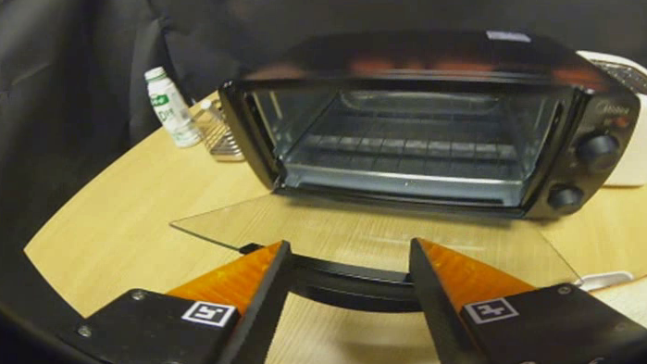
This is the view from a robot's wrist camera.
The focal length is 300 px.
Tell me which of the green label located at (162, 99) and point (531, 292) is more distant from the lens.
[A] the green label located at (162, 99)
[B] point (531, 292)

[A]

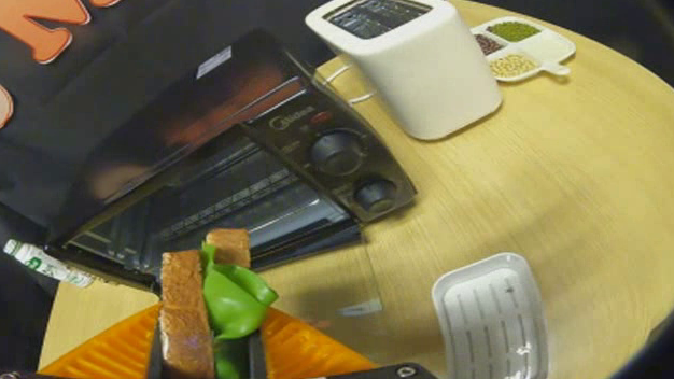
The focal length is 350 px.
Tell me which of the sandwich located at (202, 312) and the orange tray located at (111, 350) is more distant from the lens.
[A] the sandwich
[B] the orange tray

[A]

